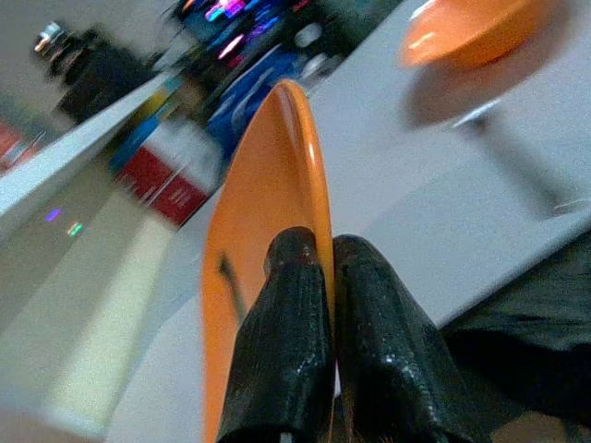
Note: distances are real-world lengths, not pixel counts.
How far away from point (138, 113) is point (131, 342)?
595mm

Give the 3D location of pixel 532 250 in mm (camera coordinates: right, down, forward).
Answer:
(138, 19, 216)

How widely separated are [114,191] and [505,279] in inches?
36.49

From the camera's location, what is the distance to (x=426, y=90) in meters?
0.432

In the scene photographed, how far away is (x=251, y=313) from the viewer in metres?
0.070

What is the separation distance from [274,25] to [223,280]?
1.025m

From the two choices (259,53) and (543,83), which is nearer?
(543,83)

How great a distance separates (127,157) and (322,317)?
37.20 inches

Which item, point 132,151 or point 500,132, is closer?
point 500,132

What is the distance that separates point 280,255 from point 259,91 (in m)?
0.851

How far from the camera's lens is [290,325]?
62mm

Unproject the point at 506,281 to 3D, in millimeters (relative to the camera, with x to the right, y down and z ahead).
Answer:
(124, 38, 217)

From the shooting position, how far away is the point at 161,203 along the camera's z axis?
94.2cm

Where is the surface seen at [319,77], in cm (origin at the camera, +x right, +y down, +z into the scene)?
(5.8, -33.1, 88.4)

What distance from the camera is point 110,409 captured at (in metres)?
0.565

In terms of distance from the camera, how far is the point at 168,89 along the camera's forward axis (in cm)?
104.7

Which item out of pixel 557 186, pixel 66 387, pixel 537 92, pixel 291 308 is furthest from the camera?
pixel 66 387

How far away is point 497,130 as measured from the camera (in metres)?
0.298

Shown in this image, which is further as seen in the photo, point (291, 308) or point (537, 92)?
point (537, 92)

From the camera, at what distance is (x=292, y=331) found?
0.200 ft

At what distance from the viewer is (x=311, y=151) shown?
90mm

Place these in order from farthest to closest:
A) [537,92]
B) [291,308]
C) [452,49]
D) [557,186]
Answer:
[452,49]
[537,92]
[557,186]
[291,308]

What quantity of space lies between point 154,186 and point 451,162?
30.53 inches
